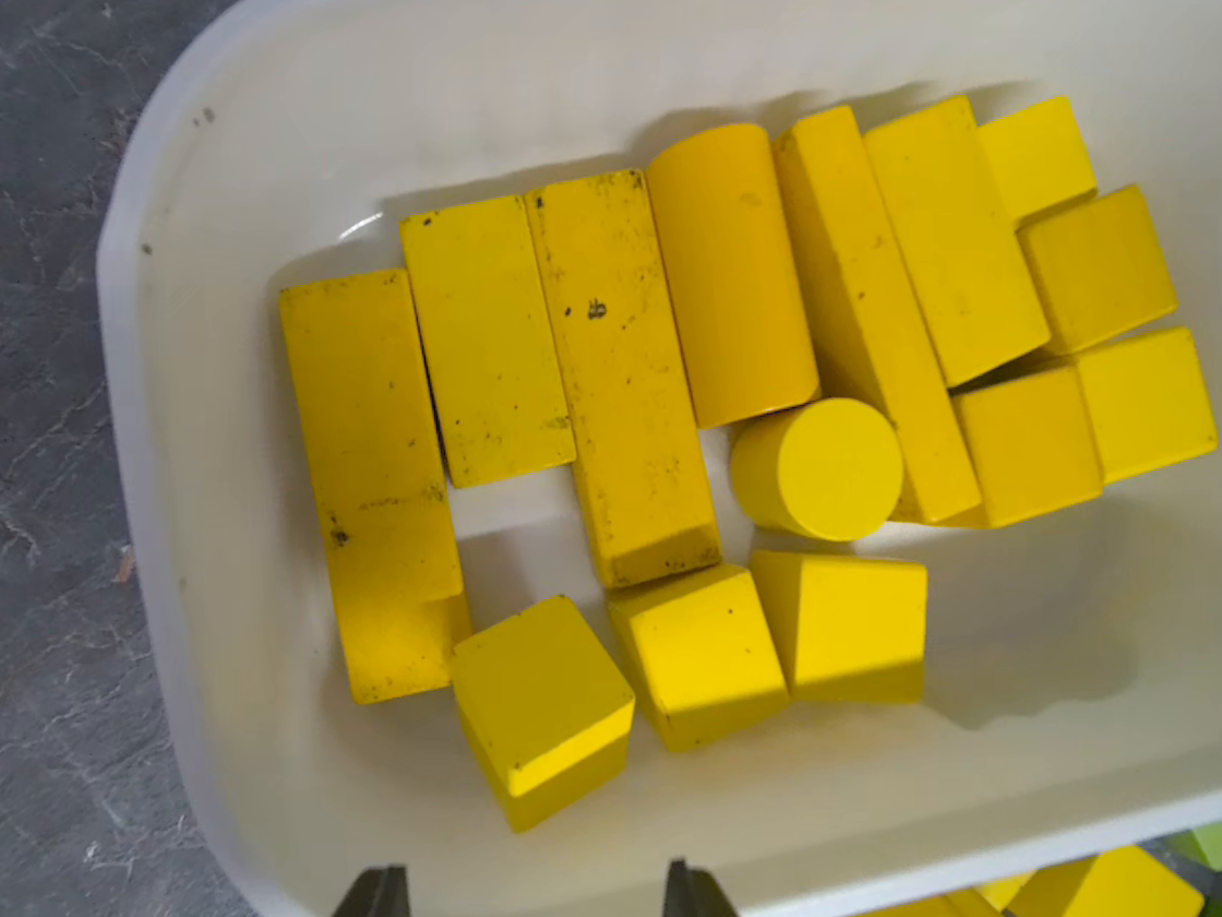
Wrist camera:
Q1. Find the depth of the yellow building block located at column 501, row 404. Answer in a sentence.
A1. The yellow building block located at column 501, row 404 appears at a camera distance of 6.6 in.

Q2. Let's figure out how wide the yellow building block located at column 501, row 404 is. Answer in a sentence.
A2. Edge to edge, the yellow building block located at column 501, row 404 spans 1.1 in.

